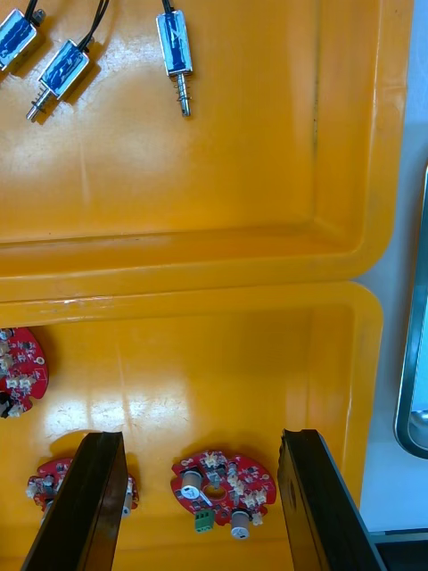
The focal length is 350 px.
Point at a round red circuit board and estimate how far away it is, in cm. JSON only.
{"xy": [220, 495], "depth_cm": 30.9}
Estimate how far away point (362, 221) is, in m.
0.180
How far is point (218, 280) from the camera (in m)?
0.187
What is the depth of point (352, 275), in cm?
18.7
